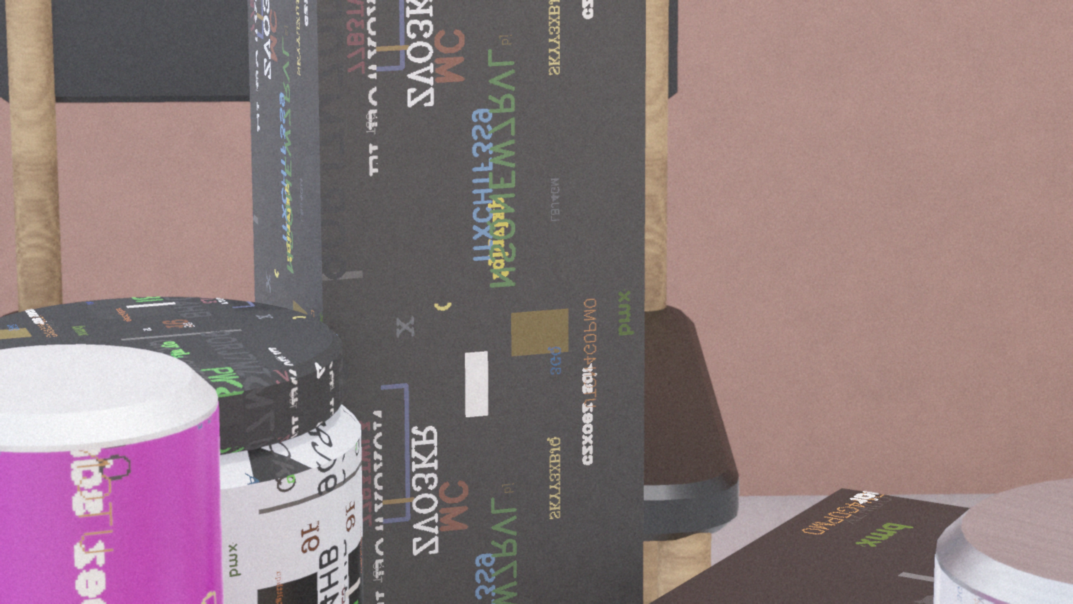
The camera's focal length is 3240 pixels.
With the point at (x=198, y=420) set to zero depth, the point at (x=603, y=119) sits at 17.6 cm.
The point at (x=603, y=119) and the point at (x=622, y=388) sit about 6.1 cm from each other.
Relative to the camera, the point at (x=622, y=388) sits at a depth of 71.6 cm.
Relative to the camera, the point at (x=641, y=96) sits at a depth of 70.2 cm.
